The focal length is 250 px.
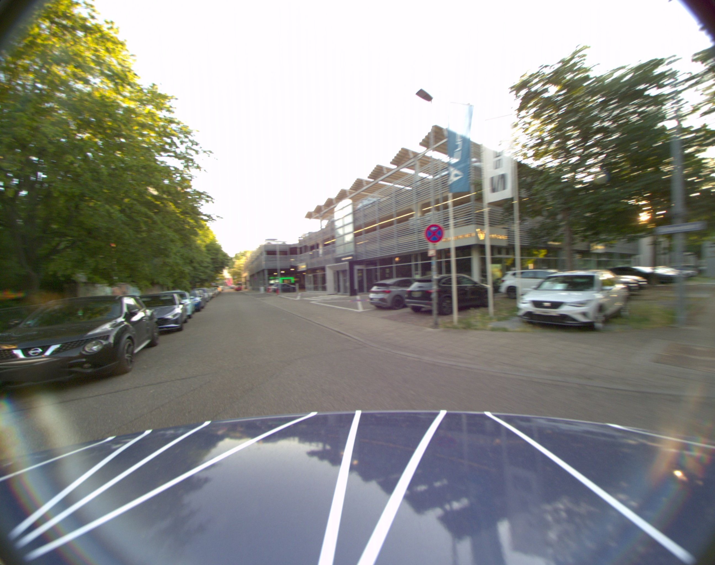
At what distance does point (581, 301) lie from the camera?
6.24 metres

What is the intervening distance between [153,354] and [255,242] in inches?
2095

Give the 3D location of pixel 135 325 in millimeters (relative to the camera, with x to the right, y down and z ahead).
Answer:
(-5131, 928, 5766)

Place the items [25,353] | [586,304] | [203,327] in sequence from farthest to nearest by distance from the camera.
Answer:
[203,327] → [586,304] → [25,353]

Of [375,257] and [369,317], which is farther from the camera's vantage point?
[375,257]

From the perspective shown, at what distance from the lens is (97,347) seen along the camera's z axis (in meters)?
4.31

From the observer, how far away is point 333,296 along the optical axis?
24628 millimetres

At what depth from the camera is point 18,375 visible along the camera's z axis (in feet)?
12.0

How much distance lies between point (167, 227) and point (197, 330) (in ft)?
16.3

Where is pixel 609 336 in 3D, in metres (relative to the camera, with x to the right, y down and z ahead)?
(6.16, 1.26, 6.16)

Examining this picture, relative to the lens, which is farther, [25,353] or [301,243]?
[301,243]

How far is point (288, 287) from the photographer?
142ft

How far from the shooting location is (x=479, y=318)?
30.1ft

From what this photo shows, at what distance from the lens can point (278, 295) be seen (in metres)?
34.3

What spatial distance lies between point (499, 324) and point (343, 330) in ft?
17.1

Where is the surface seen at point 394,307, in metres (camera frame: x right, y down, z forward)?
(1.80, 1.12, 12.54)

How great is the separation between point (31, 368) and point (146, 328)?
291 centimetres

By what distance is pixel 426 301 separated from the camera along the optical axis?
9.86 meters

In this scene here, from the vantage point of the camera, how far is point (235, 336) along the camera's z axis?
850cm

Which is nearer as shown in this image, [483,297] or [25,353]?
[25,353]

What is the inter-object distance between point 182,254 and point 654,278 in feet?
113

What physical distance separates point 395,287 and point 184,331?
30.7 ft

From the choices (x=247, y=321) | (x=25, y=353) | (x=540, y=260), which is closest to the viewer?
(x=25, y=353)
